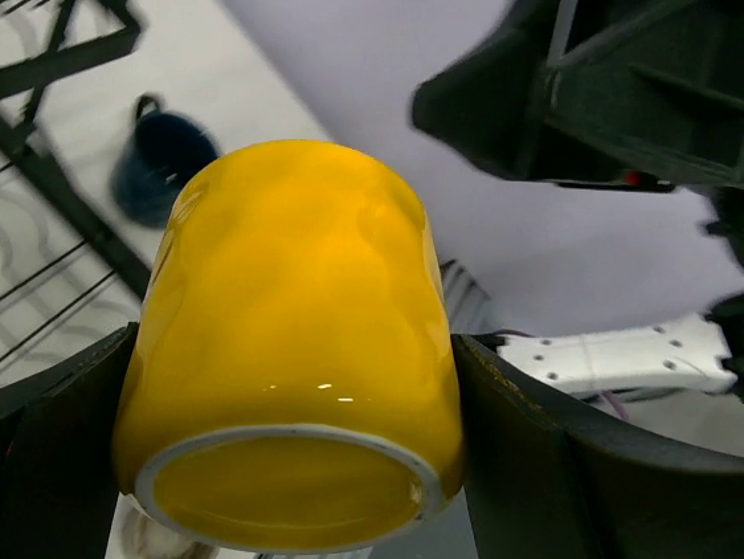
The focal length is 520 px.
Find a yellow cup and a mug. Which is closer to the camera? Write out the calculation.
Yellow cup: at (289, 416), depth ≈ 9.1 cm
Mug: at (168, 150), depth ≈ 52.7 cm
Compare the depths: 9.1 < 52.7
Closer to the camera: yellow cup
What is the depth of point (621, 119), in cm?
15.6
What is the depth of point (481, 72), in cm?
20.0
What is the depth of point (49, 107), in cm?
51.6
